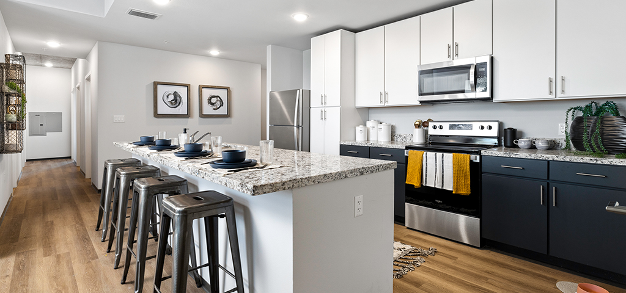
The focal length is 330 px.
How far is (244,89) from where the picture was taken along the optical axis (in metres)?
6.37

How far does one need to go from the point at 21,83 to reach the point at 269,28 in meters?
2.97

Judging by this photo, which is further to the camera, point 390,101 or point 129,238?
point 390,101

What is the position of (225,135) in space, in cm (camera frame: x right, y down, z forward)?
(-162, -20, 615)

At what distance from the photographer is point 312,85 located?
4.30 m

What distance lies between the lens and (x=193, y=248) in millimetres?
2219

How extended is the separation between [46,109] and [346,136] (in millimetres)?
8927

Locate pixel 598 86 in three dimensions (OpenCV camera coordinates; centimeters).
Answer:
(208, -44, 241)

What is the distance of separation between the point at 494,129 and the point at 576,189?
3.12 ft

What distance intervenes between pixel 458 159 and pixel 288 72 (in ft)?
9.96

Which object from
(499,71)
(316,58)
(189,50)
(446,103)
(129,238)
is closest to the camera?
(129,238)

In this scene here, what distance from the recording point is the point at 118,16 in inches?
145

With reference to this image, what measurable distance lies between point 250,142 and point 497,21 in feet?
15.5

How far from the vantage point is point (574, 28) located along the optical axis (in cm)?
249

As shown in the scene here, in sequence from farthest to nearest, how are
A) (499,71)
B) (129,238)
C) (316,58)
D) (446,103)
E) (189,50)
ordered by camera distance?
1. (189,50)
2. (316,58)
3. (446,103)
4. (499,71)
5. (129,238)

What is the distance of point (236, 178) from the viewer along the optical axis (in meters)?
1.35

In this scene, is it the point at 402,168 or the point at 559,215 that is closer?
the point at 559,215

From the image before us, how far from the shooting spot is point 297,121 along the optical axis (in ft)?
14.4

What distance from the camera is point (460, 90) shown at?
313 cm

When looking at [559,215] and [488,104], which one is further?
[488,104]

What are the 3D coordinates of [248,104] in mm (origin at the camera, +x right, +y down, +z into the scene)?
(-1257, -816, 6434)

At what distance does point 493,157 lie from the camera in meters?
2.69

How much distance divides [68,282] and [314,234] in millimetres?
1898
